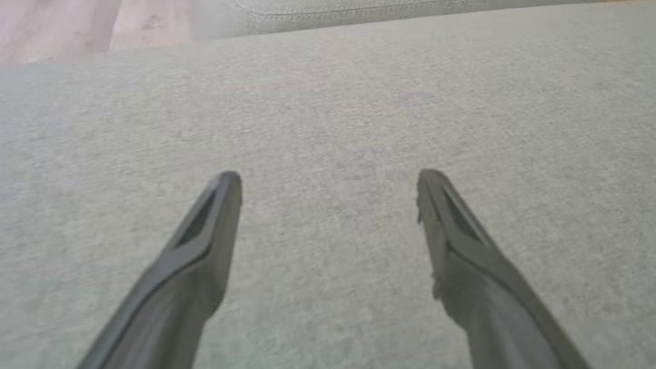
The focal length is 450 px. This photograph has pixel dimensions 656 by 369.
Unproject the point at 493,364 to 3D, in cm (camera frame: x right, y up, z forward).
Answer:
(2.6, -2.8, 7.0)

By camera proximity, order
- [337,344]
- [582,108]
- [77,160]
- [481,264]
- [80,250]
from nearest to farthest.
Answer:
[481,264], [337,344], [80,250], [77,160], [582,108]

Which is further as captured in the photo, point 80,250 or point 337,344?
point 80,250

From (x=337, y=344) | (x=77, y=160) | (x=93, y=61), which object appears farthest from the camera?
(x=93, y=61)

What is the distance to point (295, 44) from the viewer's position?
1.030 feet

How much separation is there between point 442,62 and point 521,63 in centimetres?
4.8

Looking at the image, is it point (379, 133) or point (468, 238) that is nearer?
point (468, 238)

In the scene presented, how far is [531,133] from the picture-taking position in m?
0.209

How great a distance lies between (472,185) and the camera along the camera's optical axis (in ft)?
0.594

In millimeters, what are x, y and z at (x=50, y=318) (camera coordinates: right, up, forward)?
(-85, -41, 138)

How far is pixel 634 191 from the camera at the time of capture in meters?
0.180

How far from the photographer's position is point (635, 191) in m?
0.180

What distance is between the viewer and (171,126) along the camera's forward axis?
21.5 centimetres

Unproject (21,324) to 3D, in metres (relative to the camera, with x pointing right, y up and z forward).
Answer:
(-0.093, -0.042, 0.136)

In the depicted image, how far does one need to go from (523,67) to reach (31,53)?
4.317 ft

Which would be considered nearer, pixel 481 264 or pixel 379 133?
pixel 481 264

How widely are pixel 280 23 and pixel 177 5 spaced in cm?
116.5

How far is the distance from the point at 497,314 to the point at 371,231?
0.303 feet

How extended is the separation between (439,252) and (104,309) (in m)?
0.107

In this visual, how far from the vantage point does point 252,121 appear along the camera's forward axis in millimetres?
218

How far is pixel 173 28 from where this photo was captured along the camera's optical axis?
4.277 feet

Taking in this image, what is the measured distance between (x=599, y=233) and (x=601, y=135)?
68 mm

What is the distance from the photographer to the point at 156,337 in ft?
0.218
